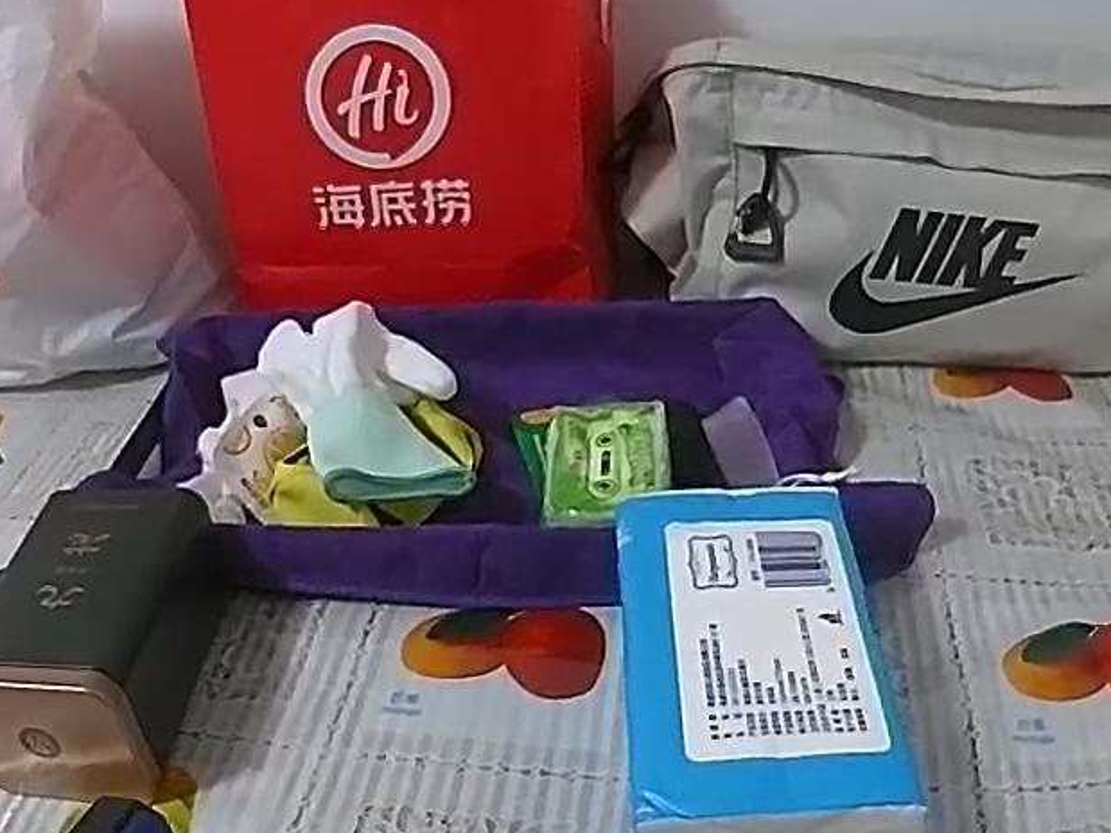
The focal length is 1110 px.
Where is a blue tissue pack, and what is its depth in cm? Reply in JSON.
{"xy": [770, 774], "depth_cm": 32.4}
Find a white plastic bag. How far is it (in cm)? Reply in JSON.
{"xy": [13, 230], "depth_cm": 53.9}
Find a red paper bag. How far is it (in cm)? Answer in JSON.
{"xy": [402, 52], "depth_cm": 56.0}
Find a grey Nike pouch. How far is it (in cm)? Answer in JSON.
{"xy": [941, 207], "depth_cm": 58.1}
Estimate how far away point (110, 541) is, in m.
0.41
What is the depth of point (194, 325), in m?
0.60
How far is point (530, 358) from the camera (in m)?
0.62
